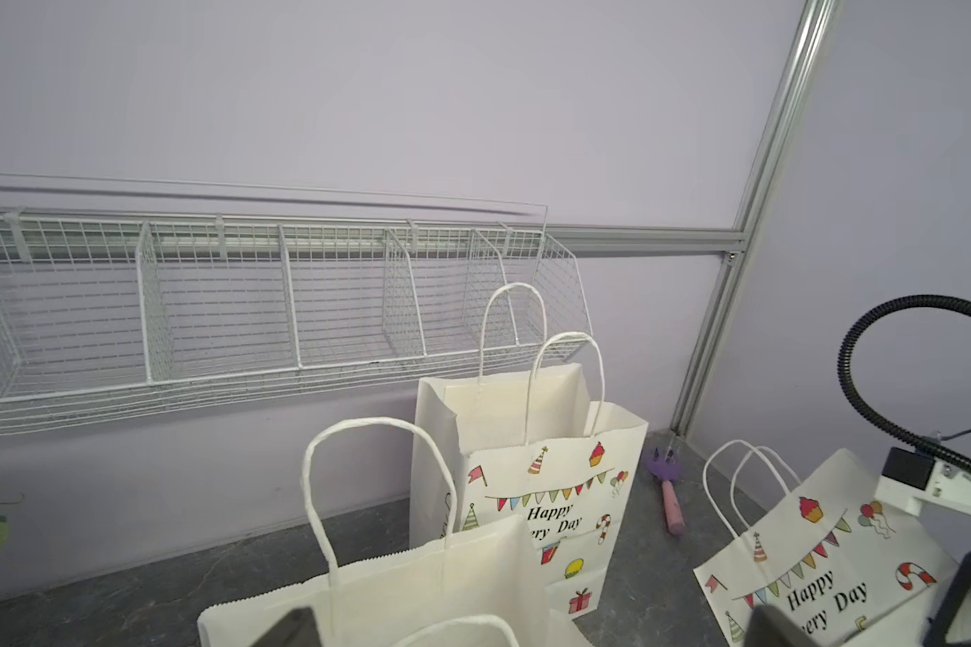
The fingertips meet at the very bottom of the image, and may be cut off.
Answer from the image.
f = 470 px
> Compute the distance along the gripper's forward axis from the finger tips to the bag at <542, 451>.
12.0 in
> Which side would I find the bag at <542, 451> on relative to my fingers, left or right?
right
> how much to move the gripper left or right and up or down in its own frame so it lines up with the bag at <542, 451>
0.7 in right, 7.1 in down
